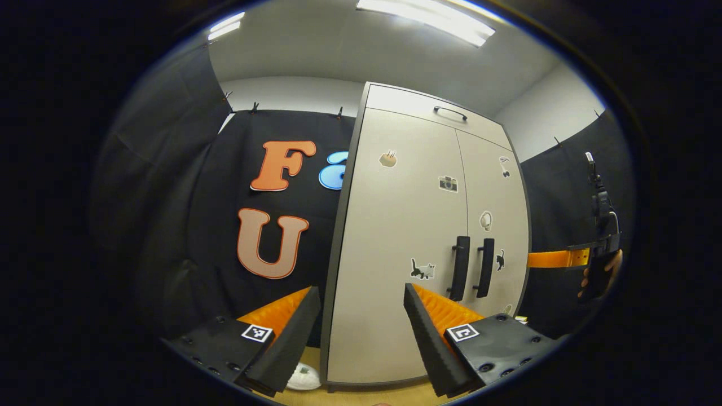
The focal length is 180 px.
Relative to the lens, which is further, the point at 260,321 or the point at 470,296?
the point at 470,296

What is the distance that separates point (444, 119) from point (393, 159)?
0.26 metres

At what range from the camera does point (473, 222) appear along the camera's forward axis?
33.9 centimetres

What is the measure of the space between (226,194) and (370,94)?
2.593ft

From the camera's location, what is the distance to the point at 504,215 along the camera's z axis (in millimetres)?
349

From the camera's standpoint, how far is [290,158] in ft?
2.70

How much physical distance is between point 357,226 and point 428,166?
0.22 meters

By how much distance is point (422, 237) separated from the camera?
1.055 feet

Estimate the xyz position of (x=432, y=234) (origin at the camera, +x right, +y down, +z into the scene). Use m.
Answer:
(0.140, 0.065, 0.325)

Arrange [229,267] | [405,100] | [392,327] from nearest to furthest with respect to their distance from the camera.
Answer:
[392,327], [405,100], [229,267]

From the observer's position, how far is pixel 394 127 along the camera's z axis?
0.40 metres

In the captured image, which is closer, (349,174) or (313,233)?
(349,174)

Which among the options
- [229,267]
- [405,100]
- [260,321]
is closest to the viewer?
[260,321]

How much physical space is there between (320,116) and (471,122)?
847 millimetres

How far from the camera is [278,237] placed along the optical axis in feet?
2.31

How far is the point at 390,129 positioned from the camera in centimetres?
39.7

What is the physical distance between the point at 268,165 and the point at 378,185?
2.259ft

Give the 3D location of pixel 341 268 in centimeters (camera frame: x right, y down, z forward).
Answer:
(-3.3, 12.3, 29.2)

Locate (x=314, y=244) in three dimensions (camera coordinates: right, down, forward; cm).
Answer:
(-19.3, 18.7, 72.2)

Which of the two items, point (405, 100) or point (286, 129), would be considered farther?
point (286, 129)

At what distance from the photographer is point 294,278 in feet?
2.21

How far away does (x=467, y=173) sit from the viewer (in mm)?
378

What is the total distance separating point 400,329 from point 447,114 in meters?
0.65
